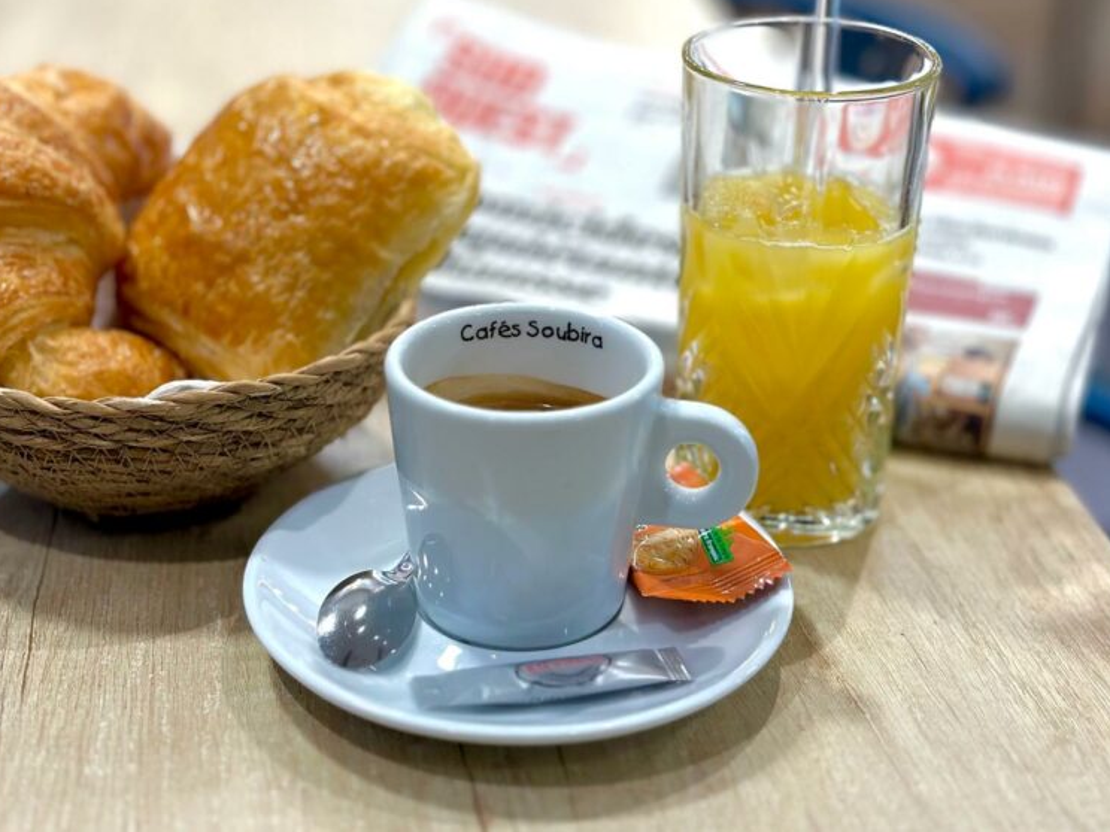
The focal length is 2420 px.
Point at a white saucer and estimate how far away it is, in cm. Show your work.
Location: (387, 694)
Opposite edges: (243, 586), (740, 685)
Apparent span = sqrt((740 - 243)^2 + (685 - 586)^2) = 507 px
True span: about 13.6 cm
Distance from the camera = focal length * true span / apparent span = 2420 * 13.6 / 507 = 64.9 cm
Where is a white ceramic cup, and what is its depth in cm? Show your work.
Location: (543, 471)
Opposite edges: (436, 626), (639, 331)
Apparent span = sqrt((639 - 436)^2 + (626 - 331)^2) = 358 px
True span: about 9.5 cm
Distance from the camera = focal length * true span / apparent span = 2420 * 9.5 / 358 = 64.2 cm
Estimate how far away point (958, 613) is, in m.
0.69
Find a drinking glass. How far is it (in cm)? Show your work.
Location: (803, 254)
Opposite edges: (798, 540), (803, 17)
Apparent span = sqrt((803 - 798)^2 + (540 - 17)^2) = 523 px
True span: about 15.4 cm
Distance from the camera = focal length * true span / apparent span = 2420 * 15.4 / 523 = 71.3 cm
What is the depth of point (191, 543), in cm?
71.5
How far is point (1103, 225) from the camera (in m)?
0.84
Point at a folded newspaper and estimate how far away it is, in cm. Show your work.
Location: (624, 222)
Opposite edges: (385, 61), (1095, 324)
Apparent span = sqrt((1095 - 385)^2 + (324 - 61)^2) = 757 px
True span: about 27.1 cm
Distance from the camera = focal length * true span / apparent span = 2420 * 27.1 / 757 = 86.6 cm
